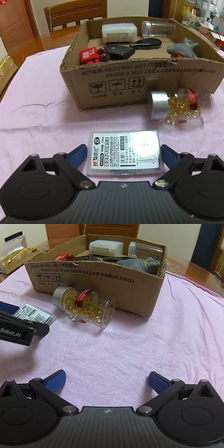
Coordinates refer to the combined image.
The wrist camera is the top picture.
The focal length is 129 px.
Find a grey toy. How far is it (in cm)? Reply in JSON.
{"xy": [182, 49], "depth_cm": 19.2}
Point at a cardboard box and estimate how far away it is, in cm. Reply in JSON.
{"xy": [160, 81], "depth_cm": 15.8}
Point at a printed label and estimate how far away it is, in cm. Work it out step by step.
Position in the image: (124, 152)
Opposite edges: (91, 152), (159, 149)
Size in the image = √((159 - 91)² + (152 - 149)²) = 68 px
Physical size ≈ 7.7 cm
Depth = focal length · physical size / size in the image = 129 · 7.7 / 68 = 14.6 cm
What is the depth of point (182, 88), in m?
0.16
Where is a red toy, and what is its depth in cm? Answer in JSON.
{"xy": [89, 55], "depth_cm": 19.2}
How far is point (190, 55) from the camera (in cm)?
18.2
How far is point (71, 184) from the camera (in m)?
0.06
